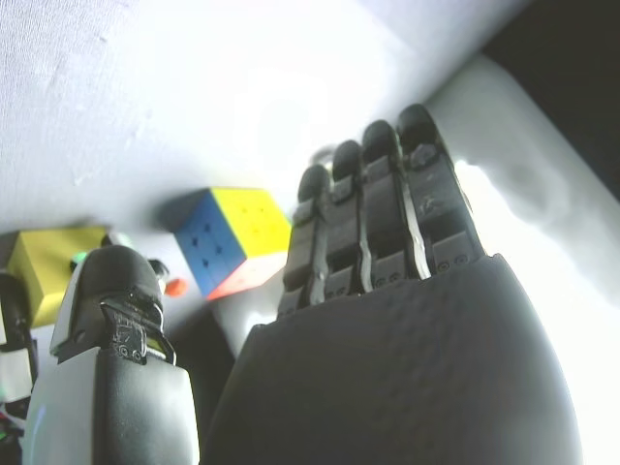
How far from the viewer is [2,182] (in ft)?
0.66

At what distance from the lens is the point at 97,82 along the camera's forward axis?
182 mm

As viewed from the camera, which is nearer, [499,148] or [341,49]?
[341,49]

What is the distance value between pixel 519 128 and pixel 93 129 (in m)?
0.50

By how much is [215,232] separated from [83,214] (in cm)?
10.9

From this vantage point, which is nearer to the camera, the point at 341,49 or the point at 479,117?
the point at 341,49

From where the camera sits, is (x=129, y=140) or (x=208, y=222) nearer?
(x=129, y=140)

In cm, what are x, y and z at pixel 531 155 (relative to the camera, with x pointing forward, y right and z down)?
(46.0, 28.9, -13.3)

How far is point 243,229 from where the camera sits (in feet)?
1.07

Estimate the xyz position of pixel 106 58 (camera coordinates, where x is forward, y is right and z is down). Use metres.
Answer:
(0.174, -0.125, -0.105)

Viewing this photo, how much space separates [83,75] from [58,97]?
2.0cm

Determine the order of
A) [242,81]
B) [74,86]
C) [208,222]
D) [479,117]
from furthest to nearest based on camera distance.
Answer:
[479,117] → [208,222] → [242,81] → [74,86]

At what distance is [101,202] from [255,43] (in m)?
0.18

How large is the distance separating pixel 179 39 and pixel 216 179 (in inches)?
6.01

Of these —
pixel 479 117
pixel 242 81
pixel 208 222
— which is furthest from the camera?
pixel 479 117

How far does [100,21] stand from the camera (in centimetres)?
15.7

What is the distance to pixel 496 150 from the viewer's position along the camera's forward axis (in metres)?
0.47

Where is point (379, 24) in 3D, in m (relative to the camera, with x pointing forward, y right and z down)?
(0.273, 0.041, -0.192)

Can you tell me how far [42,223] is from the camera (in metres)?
0.25

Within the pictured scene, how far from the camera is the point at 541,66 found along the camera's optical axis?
443 millimetres

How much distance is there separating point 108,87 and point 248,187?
19.1 cm

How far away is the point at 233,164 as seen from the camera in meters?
0.32

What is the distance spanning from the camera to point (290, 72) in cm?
26.1
